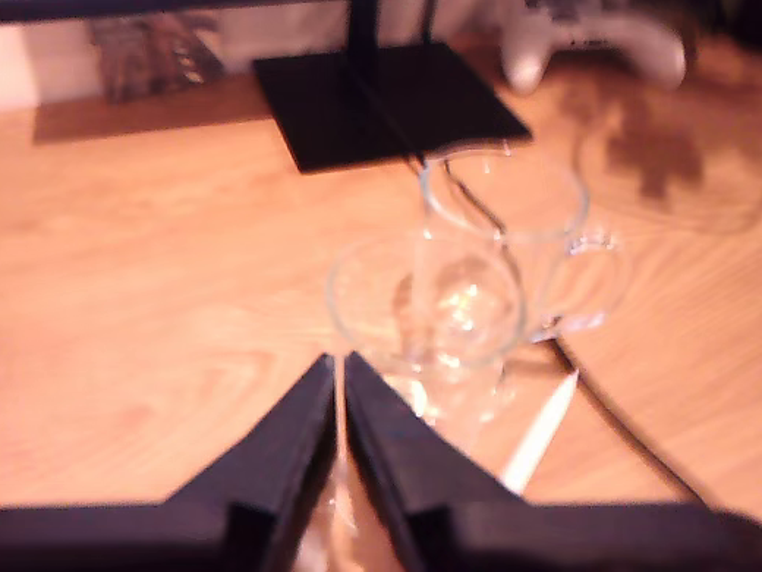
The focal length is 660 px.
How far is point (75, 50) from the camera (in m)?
0.520
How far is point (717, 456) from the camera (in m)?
0.298
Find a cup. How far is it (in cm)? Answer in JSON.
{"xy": [506, 194], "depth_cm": 44.7}
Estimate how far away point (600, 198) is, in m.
0.450
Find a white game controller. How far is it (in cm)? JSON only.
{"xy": [538, 33], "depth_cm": 56.6}
